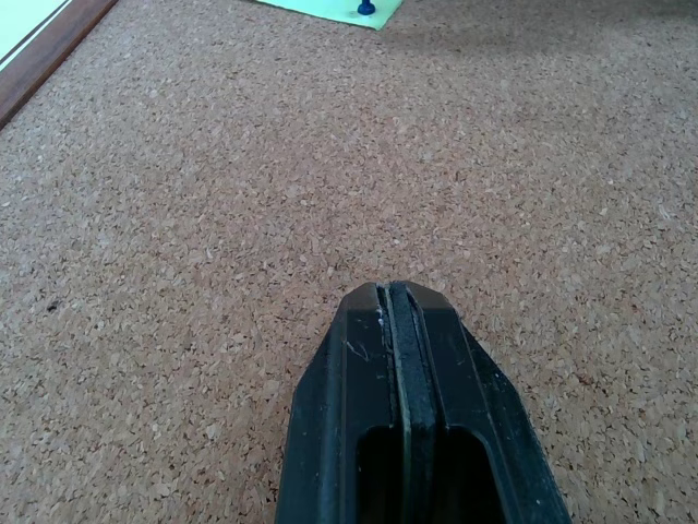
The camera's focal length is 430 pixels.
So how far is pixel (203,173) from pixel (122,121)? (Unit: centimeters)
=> 4.3 centimetres
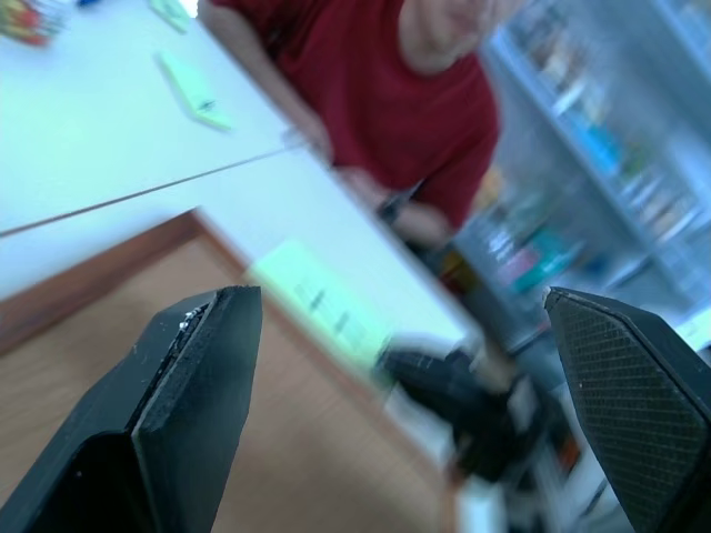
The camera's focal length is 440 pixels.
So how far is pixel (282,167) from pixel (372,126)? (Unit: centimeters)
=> 31.7 centimetres
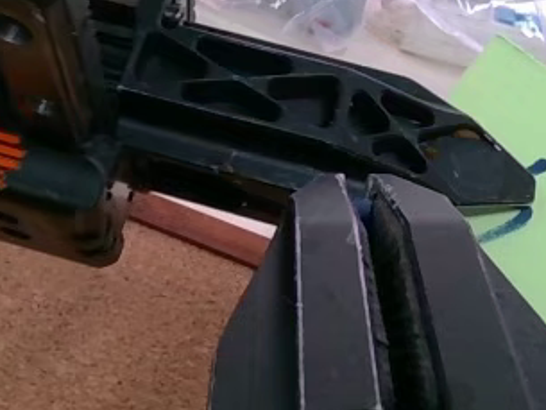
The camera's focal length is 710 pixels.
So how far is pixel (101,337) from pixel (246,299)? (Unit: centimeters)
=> 16.8 centimetres
